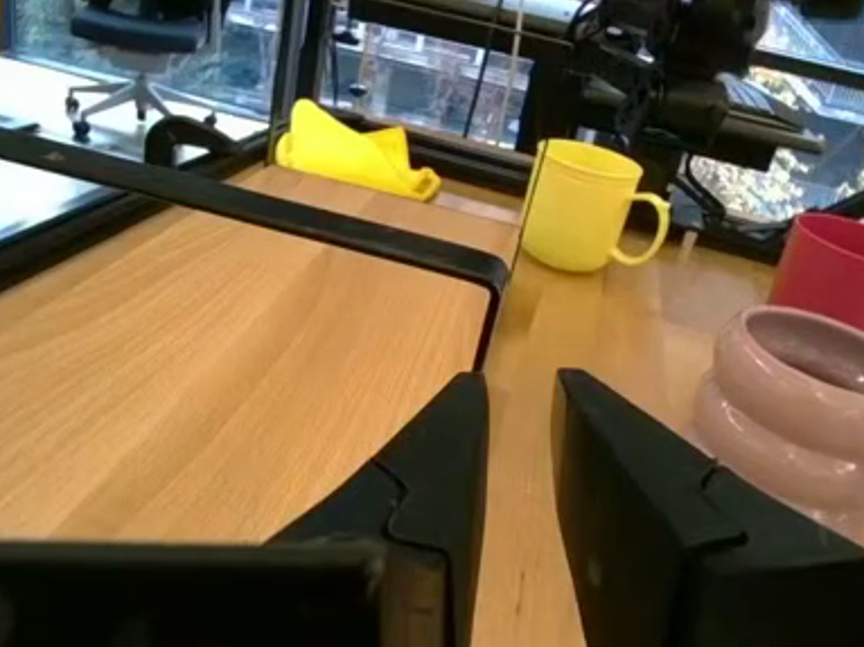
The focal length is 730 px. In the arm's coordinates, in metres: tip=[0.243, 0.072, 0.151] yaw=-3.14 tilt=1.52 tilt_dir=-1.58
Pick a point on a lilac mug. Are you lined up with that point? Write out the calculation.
Lilac mug: pixel (813, 402)
Spot straight below the gripper: below the picture
Error right in the picture ≈ 0.140 m
Error up in the picture ≈ 0.142 m
Picture right, in the arm's axes = (cos(yaw), sin(yaw)) = (cos(-3.14), sin(-3.14)) = (-1.000, -0.002)
Picture up, in the arm's axes = (-sin(yaw), cos(yaw)) = (0.002, -1.000)
Move = error right · picture right + error up · picture up = 0.140 · (-1.000, -0.002) + 0.142 · (0.002, -1.000) = (-0.140, -0.142) m
Goal = tip + move = (0.243, 0.072) + (-0.140, -0.142) = (0.103, -0.070) m
Distance to move = √((-0.140)² + (-0.142)²) = 0.199 m
Lined up (within 0.02 m)? 0.199 ≥ 0.02, so no
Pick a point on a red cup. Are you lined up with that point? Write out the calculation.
Red cup: pixel (858, 276)
Spot straight below the gripper: below the picture
Error right in the picture ≈ 0.202 m
Error up in the picture ≈ 0.241 m
Picture right, in the arm's axes = (cos(yaw), sin(yaw)) = (cos(-3.14), sin(-3.14)) = (-1.000, -0.002)
Picture up, in the arm's axes = (-sin(yaw), cos(yaw)) = (0.002, -1.000)
Move = error right · picture right + error up · picture up = 0.202 · (-1.000, -0.002) + 0.241 · (0.002, -1.000) = (-0.202, -0.241) m
Goal = tip + move = (0.243, 0.072) + (-0.202, -0.241) = (0.041, -0.169) m
Distance to move = √((-0.202)² + (-0.241)²) = 0.314 m
Lined up (within 0.02 m)? 0.314 ≥ 0.02, so no
